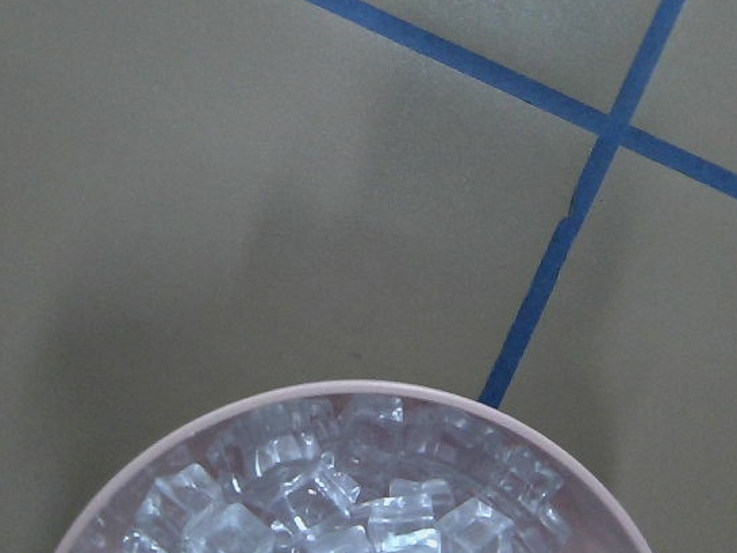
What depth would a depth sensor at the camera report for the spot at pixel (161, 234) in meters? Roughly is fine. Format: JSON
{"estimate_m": 0.27}
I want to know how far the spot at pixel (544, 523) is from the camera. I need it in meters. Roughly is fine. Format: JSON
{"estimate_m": 0.23}
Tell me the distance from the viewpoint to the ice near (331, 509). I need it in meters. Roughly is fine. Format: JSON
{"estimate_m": 0.22}
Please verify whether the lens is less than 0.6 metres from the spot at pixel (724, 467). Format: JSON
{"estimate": true}
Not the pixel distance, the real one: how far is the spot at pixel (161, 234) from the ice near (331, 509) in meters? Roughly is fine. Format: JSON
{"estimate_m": 0.14}
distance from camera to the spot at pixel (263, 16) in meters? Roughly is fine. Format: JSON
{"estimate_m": 0.27}
